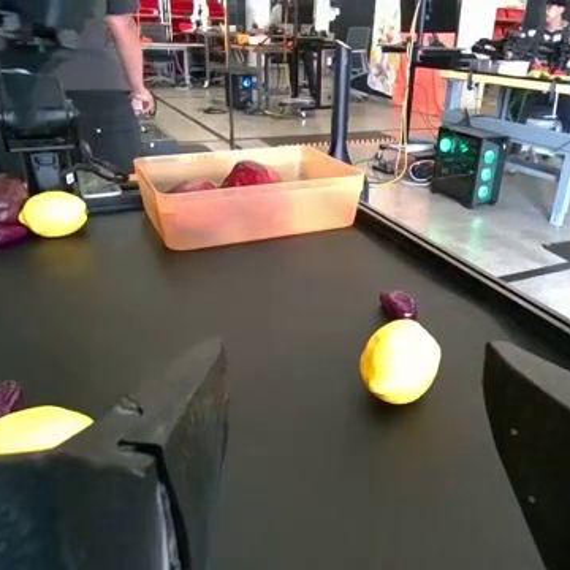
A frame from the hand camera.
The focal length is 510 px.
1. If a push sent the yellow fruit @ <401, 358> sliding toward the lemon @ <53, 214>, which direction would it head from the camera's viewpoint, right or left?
left
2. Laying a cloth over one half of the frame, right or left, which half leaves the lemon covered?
left
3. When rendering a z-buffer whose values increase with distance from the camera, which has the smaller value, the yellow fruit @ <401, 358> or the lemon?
the yellow fruit
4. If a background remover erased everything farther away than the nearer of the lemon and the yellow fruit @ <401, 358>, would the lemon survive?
no
